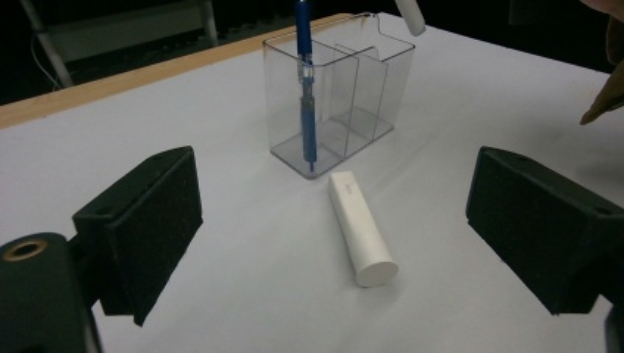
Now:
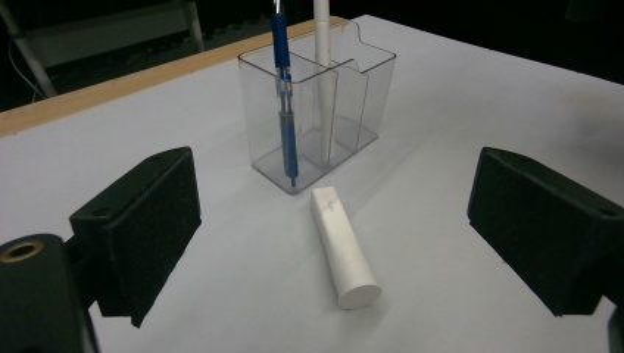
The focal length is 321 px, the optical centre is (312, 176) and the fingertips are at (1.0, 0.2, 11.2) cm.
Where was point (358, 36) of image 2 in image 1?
[377, 27]
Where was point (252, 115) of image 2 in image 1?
[273, 101]
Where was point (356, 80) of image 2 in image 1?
[376, 68]
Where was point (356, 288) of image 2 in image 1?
[374, 264]
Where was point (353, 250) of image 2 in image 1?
[371, 230]
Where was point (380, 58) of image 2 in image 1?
[400, 48]
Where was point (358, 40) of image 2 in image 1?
[377, 31]
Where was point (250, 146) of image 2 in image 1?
[270, 132]
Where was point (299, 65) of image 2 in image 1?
[320, 52]
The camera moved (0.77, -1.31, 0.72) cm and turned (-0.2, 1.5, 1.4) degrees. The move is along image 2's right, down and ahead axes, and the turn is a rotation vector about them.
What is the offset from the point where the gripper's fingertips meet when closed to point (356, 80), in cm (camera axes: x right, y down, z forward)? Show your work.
Match in image 1: (376, 68)
Lens distortion: small
Corrected for the turn = (376, 68) rotated by (0.2, -1.5, -1.4) degrees = (365, 66)
Disparity in y = 66 - 80 = -14 px
Pixels from centre = 66 - 176 = -110 px
Depth = (focal length × move down - pixels from centre × move ahead) / disparity = (321 × (-1.31) - (-110) × 0.72) / (-14) = (-420.51 - (-79.2)) / (-14) = -341.31 / (-14) = 24.4 cm
Right of the camera = (x - centre x) × depth / focal length = (356 - 312) × 24.4 / 321 = 3.3 cm
Down from the camera = (y - centre y) × depth / focal length = (80 - 176) × 24.4 / 321 = -7.3 cm
Offset = (right, down, depth) - fingertips = (3.3, -7.3, 24.4) - (1.0, 0.2, 11.2) = (2.3, -7.5, 13.2) cm
Would closing now pinch that exact spot? no
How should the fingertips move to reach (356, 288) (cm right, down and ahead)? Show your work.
Match in image 1: (374, 264)
Lens distortion: small
Corrected for the turn = (374, 264) rotated by (0.2, -1.5, -1.4) degrees = (367, 261)
Disparity in y = 261 - 288 = -27 px
Pixels from centre = 261 - 176 = 85 px
Depth = (focal length × move down - pixels from centre × move ahead) / disparity = (321 × (-1.31) - 85 × 0.72) / (-27) = (-420.51 - 61.2) / (-27) = -481.71 / (-27) = 17.8 cm
Right of the camera = (x - centre x) × depth / focal length = (356 - 312) × 17.8 / 321 = 2.4 cm
Down from the camera = (y - centre y) × depth / focal length = (288 - 176) × 17.8 / 321 = 6.2 cm
Offset = (right, down, depth) - fingertips = (2.4, 6.2, 17.8) - (1.0, 0.2, 11.2) = (1.4, 6.0, 6.6) cm
Would closing now pinch that exact spot? no
